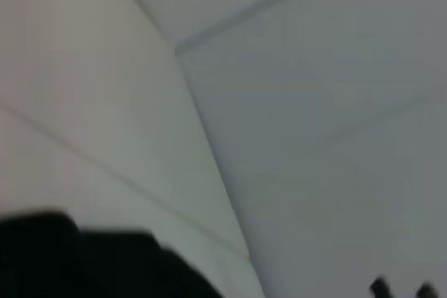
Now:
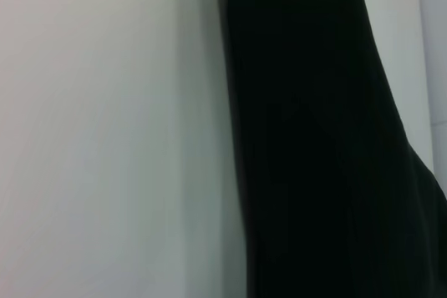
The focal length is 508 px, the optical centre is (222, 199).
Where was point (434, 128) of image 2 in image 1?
[230, 185]
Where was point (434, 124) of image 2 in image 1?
[229, 182]
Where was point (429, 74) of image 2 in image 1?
[215, 142]
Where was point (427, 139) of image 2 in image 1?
[224, 199]
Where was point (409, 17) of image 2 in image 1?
[181, 109]
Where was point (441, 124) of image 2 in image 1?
[234, 181]
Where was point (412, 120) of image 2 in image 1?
[202, 195]
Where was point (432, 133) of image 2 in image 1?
[230, 190]
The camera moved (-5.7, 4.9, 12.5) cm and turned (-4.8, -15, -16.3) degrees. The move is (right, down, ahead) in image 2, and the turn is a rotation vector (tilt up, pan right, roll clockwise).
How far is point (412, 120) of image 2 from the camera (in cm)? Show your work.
Match in image 1: (202, 195)
Lens distortion: small
Without the rotation = (202, 195) rotated by (4.8, 15, 16.3) degrees = (344, 166)
Shift in x = 344 - 412 = -68 px
Pixels from centre = 344 - 222 = 122 px
Depth = (focal length * move right - pixels from centre * move ahead) / shift = (508 * (-5.7) - 122 * 12.5) / (-68) = (-2895.6 - 1525) / (-68) = -4420.6 / (-68) = 65.0 cm
